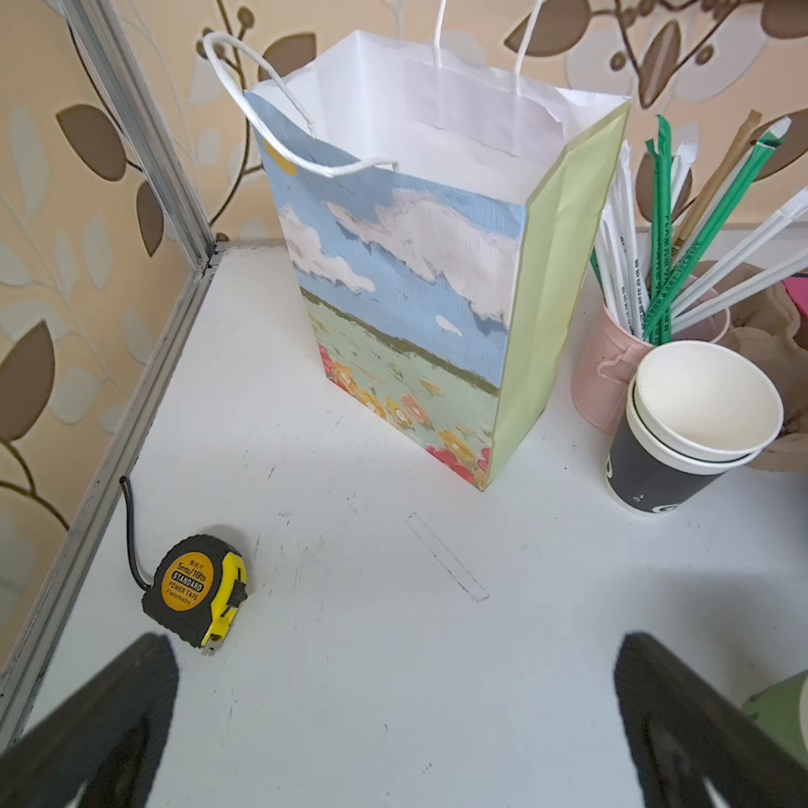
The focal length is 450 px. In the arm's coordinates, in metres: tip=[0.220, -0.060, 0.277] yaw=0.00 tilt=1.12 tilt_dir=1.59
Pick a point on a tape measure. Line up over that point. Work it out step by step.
Tape measure: at (194, 593)
Spot straight below the gripper: (414, 744)
Gap right in the image ≈ -0.166 m
Gap up in the image ≈ 0.090 m
Image right, in the arm's axes = (cos(yaw), sin(yaw)) = (cos(0.00), sin(0.00)) = (1.000, 0.000)
Image up, in the arm's axes = (-sin(yaw), cos(yaw)) = (0.000, 1.000)
Move = gap right × image right + gap up × image up = -0.166 × (1.000, 0.000) + 0.090 × (0.000, 1.000) = (-0.166, 0.090) m
Goal = tip + move = (0.220, -0.060) + (-0.166, 0.090) = (0.054, 0.030) m
Length of the move = √((-0.166)² + 0.090²) = 0.189 m
Already lined up (within 0.02 m)? 0.189 ≥ 0.02, so no
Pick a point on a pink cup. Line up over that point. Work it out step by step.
Pink cup: at (612, 355)
Spot straight below the gripper: (414, 744)
Gap right in the image ≈ 0.174 m
Gap up in the image ≈ 0.238 m
Image right, in the arm's axes = (cos(yaw), sin(yaw)) = (cos(0.00), sin(0.00)) = (1.000, 0.000)
Image up, in the arm's axes = (-sin(yaw), cos(yaw)) = (0.000, 1.000)
Move = gap right × image right + gap up × image up = 0.174 × (1.000, 0.000) + 0.238 × (0.000, 1.000) = (0.174, 0.238) m
Goal = tip + move = (0.220, -0.060) + (0.174, 0.238) = (0.394, 0.178) m
Length of the move = √(0.174² + 0.238²) = 0.295 m
Already lined up (within 0.02 m)? 0.295 ≥ 0.02, so no
